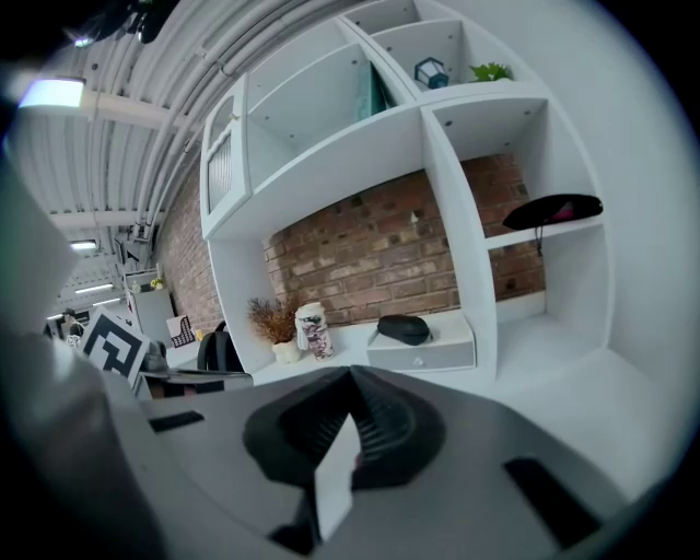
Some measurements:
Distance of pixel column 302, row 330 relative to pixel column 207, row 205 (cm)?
Approximately 53.9 cm.
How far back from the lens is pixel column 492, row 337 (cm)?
Approximately 20.4 cm.
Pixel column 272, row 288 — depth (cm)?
Approximately 67.7 cm.
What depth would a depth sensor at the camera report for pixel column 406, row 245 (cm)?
Approximately 53.0 cm.
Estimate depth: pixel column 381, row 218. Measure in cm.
Approximately 54.6 cm.
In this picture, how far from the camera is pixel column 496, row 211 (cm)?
Approximately 40.2 cm.
